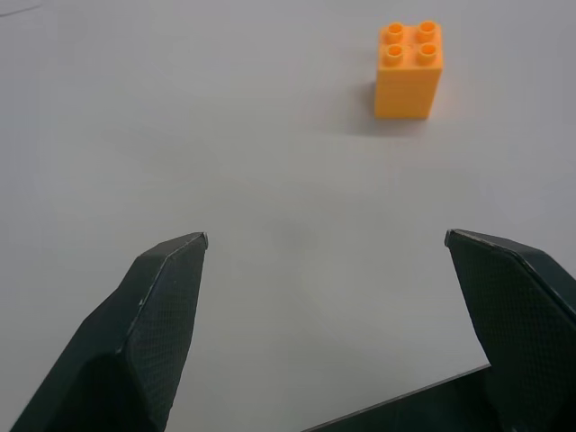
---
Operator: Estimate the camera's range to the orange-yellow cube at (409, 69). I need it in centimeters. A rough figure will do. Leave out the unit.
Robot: 17
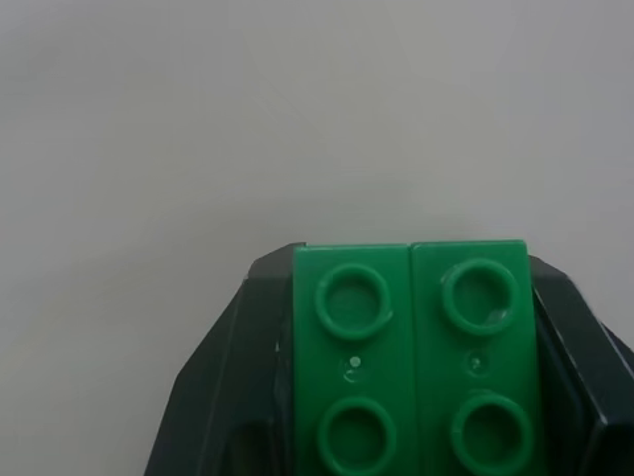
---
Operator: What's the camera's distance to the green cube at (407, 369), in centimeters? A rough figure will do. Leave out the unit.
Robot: 7
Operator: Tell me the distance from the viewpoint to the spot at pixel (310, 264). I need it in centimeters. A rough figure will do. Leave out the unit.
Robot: 7
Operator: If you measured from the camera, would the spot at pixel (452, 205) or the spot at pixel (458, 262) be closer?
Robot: spot at pixel (458, 262)
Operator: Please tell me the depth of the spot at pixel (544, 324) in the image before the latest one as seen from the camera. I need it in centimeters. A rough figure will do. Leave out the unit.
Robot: 6
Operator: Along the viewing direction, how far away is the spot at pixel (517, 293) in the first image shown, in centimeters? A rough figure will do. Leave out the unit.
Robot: 7
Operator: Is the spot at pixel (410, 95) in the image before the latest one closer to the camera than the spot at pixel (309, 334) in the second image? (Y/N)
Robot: N
